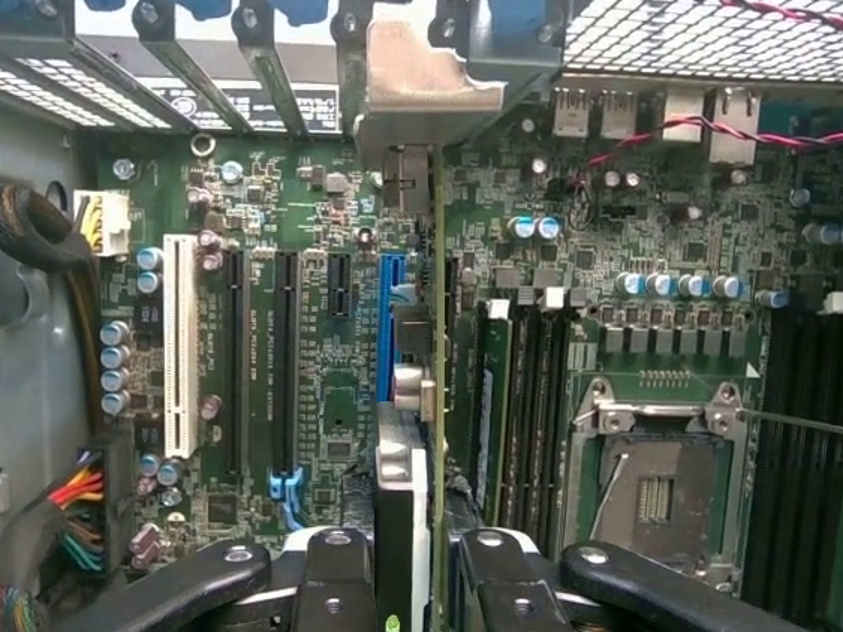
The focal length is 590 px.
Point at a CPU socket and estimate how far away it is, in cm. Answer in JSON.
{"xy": [652, 493], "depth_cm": 24.9}
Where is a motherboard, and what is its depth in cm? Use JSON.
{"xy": [316, 382], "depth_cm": 24.0}
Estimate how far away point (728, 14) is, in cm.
14.2
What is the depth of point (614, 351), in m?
0.237
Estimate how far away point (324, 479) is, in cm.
24.4
